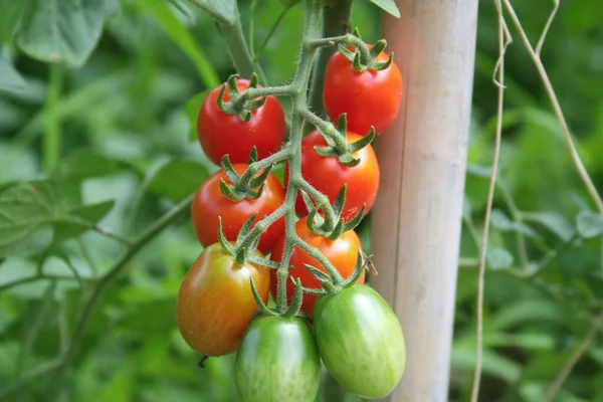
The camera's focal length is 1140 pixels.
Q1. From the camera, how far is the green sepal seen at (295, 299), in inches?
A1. 17.5 inches

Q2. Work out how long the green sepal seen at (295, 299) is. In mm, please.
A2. 15 millimeters

